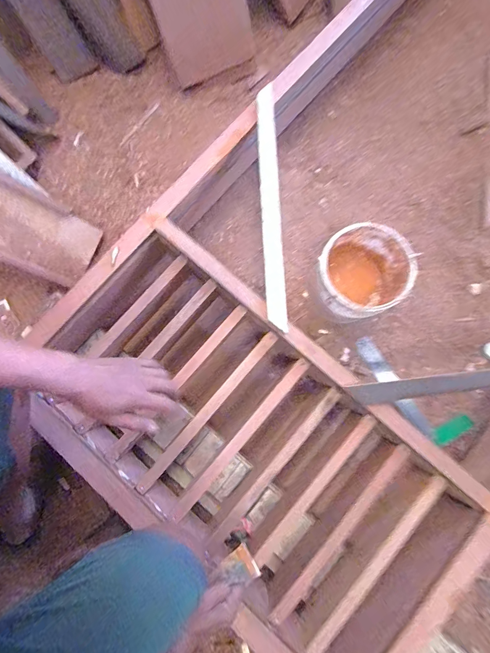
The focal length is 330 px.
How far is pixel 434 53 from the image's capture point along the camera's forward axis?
1.007 m

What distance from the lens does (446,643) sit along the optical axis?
738 millimetres

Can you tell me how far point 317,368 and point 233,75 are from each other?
0.870 metres

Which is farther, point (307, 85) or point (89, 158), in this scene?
point (89, 158)

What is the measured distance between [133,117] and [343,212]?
661mm

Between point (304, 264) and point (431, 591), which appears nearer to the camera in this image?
point (431, 591)

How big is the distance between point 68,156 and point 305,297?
30.99 inches

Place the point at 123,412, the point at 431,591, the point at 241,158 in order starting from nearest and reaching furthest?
the point at 123,412 < the point at 431,591 < the point at 241,158

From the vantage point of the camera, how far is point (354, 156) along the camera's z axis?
3.070 feet

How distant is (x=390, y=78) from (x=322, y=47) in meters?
0.329

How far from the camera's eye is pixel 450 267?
0.893 metres

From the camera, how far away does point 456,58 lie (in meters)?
1.007

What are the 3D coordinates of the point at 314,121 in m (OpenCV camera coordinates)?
(0.199, -0.597, 0.941)

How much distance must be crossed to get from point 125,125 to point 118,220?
29.9 centimetres

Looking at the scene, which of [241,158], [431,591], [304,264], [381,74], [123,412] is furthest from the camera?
[381,74]

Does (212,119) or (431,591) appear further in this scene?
(212,119)

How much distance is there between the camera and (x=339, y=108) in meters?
0.955

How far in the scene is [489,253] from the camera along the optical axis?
2.974 ft

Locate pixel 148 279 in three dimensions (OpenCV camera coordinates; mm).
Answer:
(-227, -113, 764)

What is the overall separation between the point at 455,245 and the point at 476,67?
0.599 m

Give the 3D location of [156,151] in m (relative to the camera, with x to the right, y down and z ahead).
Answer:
(-0.255, -0.501, 0.914)

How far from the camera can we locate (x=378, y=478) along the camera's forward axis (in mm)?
648

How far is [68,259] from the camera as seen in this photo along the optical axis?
81.2cm
